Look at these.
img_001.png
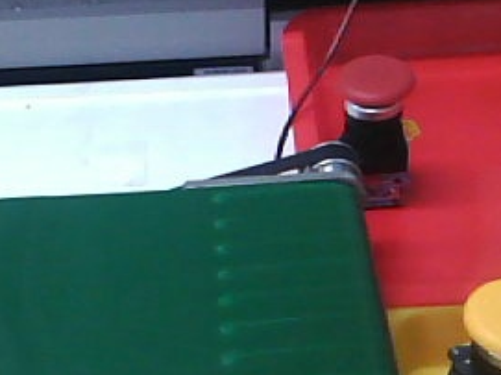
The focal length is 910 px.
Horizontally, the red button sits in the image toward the right.
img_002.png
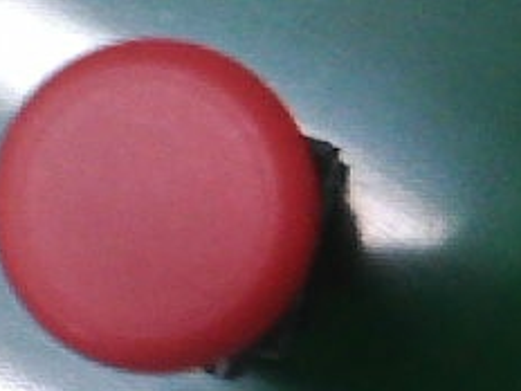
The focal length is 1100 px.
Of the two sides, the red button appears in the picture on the left.
